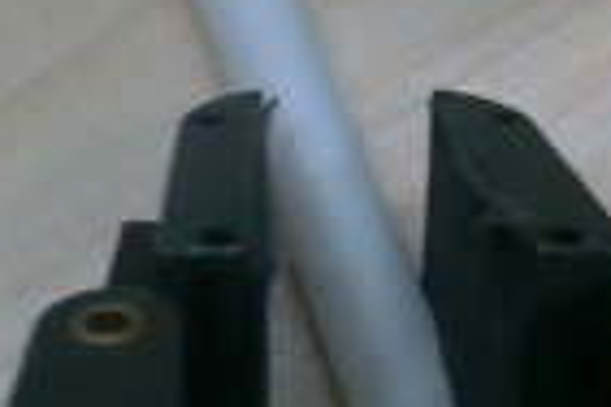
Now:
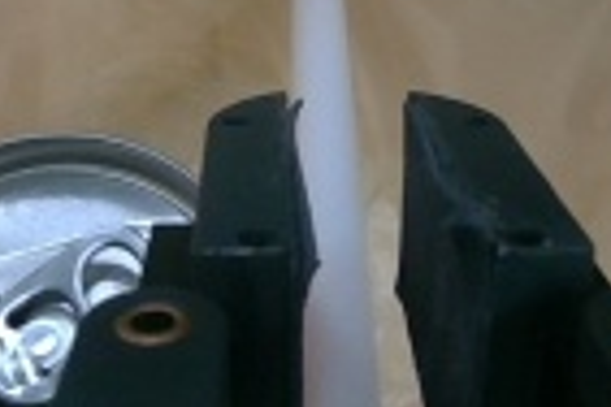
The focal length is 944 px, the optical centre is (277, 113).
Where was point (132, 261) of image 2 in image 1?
moved
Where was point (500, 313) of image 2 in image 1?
on the gripper
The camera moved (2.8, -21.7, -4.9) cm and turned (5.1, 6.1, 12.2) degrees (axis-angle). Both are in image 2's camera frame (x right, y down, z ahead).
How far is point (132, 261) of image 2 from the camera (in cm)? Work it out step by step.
In image 1: it moved, so can't triangulate
Depth by eye ≈ 9.1 cm
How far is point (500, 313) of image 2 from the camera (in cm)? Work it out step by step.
In image 1: it moves with the camera, so can't triangulate
Depth by eye ≈ 7.7 cm
